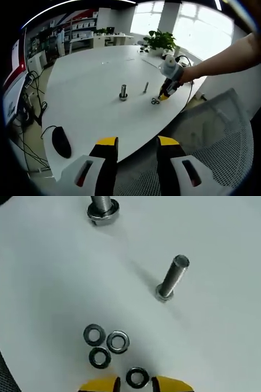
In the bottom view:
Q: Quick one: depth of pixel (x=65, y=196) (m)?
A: Pixel (x=65, y=196) appears at a camera distance of 0.185 m.
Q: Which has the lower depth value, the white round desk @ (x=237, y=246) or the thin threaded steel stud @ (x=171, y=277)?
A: In this photo, of the white round desk @ (x=237, y=246) and the thin threaded steel stud @ (x=171, y=277), the one closer to the camera is the thin threaded steel stud.
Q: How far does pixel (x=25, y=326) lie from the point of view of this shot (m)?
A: The distance between the lens and pixel (x=25, y=326) is 0.129 m.
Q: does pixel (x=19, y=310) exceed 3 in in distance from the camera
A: Yes
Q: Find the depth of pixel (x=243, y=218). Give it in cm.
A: The distance from the camera to pixel (x=243, y=218) is 16.8 cm.
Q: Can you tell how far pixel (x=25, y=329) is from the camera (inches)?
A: In this image, the depth of pixel (x=25, y=329) is roughly 5.1 in.
